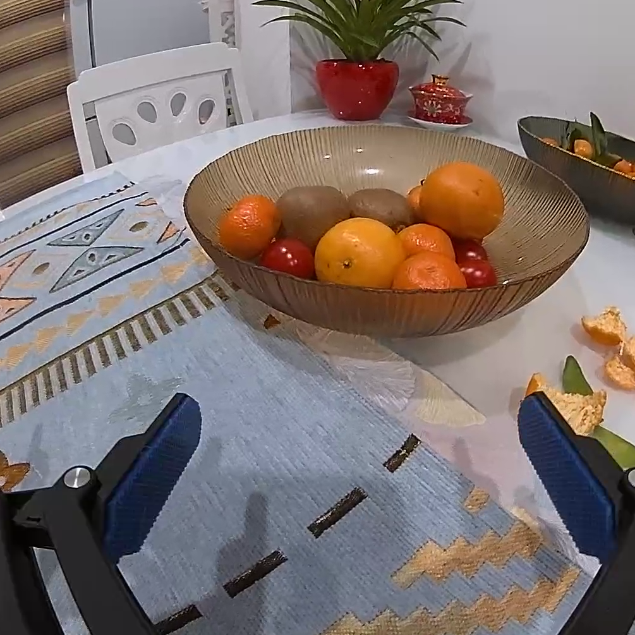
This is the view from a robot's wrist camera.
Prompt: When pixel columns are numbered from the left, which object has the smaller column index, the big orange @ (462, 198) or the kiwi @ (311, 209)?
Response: the kiwi

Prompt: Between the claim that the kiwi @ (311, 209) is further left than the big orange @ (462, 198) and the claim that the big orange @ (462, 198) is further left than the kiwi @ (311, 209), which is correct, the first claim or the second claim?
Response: the first claim

